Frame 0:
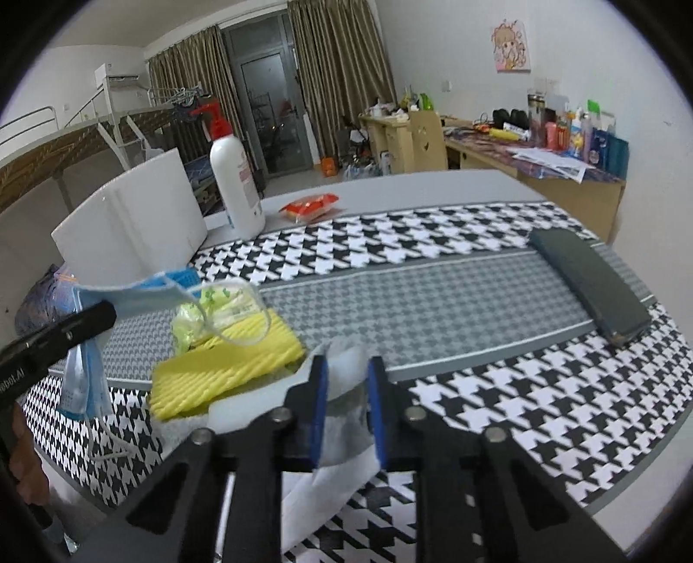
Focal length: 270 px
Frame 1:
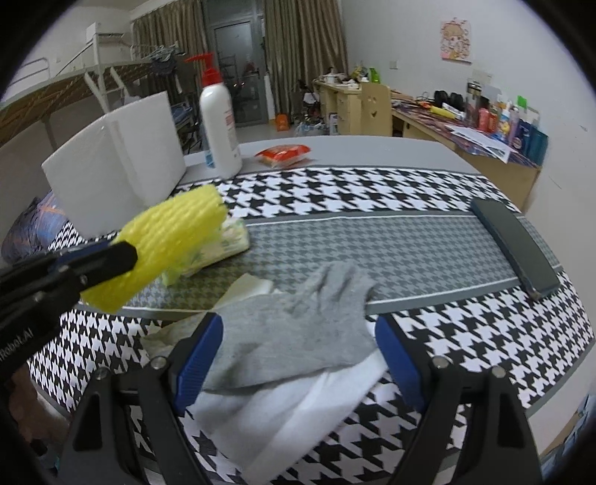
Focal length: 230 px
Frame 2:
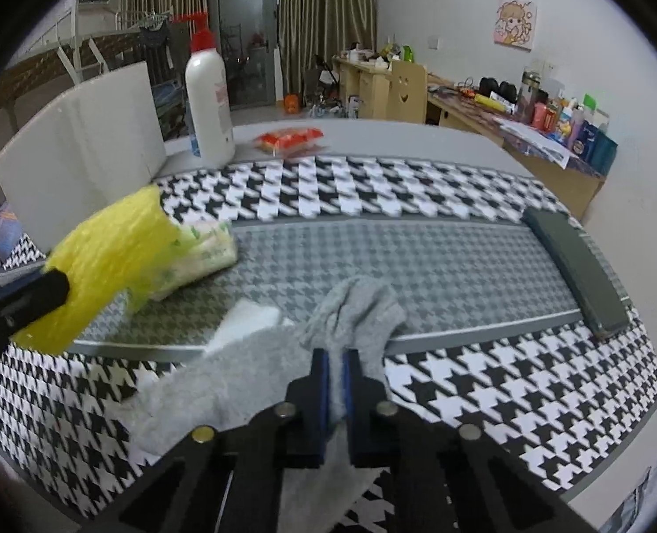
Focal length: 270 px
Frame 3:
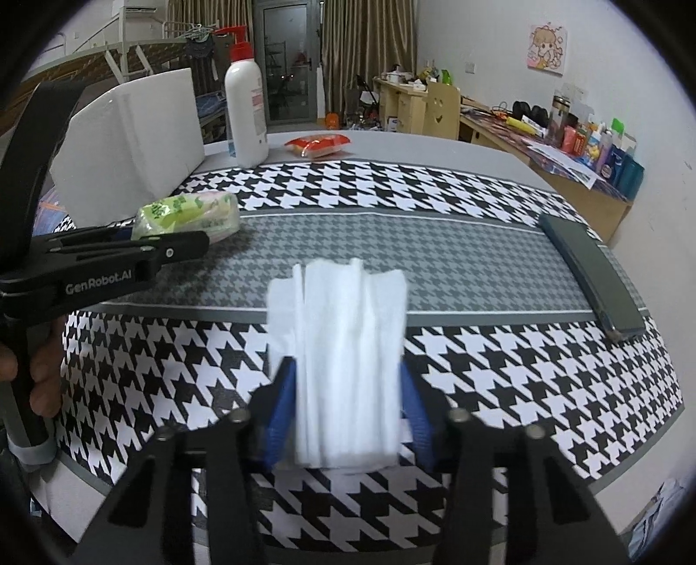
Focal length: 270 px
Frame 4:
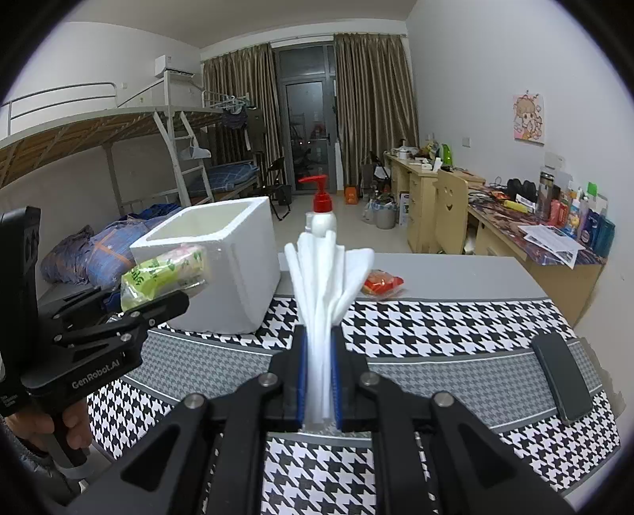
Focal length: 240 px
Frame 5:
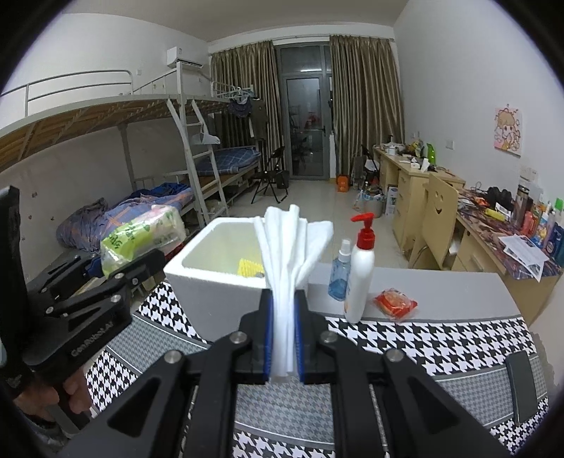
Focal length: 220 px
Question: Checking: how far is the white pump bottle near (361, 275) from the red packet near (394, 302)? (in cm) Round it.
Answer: 13 cm

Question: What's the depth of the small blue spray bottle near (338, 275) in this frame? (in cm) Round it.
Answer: 39 cm

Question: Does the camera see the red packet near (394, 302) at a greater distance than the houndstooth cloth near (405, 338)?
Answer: yep

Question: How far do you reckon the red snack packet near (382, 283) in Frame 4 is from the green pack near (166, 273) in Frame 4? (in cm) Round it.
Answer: 32 cm

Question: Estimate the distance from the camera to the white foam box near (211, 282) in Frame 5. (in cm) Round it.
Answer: 24 cm

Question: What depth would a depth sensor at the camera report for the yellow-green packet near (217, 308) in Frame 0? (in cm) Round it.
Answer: 20 cm

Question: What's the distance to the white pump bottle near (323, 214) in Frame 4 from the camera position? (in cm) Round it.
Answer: 34 cm

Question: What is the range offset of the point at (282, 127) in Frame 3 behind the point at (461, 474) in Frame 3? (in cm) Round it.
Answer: 298 cm

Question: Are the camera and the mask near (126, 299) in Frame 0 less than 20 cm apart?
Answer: yep

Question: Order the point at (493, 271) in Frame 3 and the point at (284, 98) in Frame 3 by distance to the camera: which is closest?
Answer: the point at (493, 271) in Frame 3

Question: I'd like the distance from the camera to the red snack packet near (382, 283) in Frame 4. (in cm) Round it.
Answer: 39 cm

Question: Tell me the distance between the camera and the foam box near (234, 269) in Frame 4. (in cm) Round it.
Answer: 28 cm

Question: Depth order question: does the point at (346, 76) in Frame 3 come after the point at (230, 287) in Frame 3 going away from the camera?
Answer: yep

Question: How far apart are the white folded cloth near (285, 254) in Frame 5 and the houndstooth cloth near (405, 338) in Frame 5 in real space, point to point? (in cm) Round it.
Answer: 32 cm

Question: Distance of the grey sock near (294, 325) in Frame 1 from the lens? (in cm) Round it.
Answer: 14 cm

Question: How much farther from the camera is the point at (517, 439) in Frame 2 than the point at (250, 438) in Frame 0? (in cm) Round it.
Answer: 3 cm

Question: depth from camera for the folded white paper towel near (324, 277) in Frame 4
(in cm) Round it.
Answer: 14 cm

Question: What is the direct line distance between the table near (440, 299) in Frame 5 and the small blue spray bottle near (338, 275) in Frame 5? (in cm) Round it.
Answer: 25 cm

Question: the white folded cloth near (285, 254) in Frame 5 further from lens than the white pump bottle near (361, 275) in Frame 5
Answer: nope

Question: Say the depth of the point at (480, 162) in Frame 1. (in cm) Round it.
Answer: 46 cm

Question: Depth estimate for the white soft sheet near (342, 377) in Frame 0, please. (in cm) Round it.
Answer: 13 cm

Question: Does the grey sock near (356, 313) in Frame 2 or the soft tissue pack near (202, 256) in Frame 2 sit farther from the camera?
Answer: the soft tissue pack

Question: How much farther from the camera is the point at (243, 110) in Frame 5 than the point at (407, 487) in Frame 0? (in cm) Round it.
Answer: 236 cm

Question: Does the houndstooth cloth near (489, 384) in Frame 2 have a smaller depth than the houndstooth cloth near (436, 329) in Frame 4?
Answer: yep

